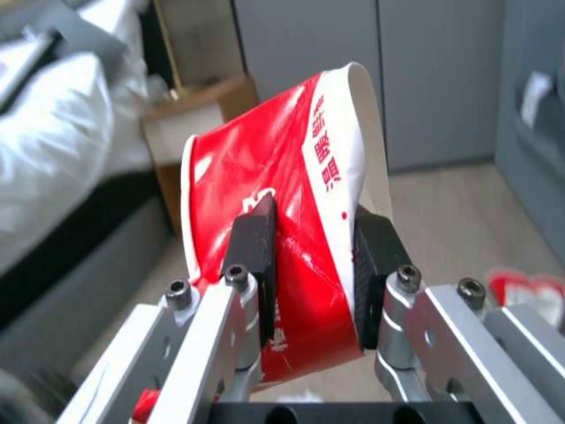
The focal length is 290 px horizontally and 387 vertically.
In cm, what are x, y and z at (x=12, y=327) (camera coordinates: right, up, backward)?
(-72.3, -22.9, -75.6)

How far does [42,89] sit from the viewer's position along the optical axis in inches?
33.79

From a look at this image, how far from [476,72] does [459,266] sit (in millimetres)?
681

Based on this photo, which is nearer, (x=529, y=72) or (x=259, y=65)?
(x=529, y=72)

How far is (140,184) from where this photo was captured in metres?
1.207

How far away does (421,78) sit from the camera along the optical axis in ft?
3.946

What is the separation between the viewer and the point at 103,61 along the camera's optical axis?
1.099 meters

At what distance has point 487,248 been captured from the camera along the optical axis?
853mm

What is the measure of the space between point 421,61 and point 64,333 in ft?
4.868

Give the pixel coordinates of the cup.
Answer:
(294, 194)

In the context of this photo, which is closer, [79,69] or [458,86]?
[79,69]

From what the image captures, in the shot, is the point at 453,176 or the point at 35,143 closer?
the point at 35,143

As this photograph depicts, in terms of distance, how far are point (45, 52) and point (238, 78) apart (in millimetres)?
740

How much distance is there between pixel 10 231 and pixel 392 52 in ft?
4.480

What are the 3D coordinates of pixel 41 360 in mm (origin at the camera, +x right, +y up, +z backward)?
(-689, -316, -805)

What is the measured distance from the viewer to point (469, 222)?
965mm

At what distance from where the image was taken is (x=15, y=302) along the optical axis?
2.524 ft

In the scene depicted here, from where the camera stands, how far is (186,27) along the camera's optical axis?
1364 millimetres
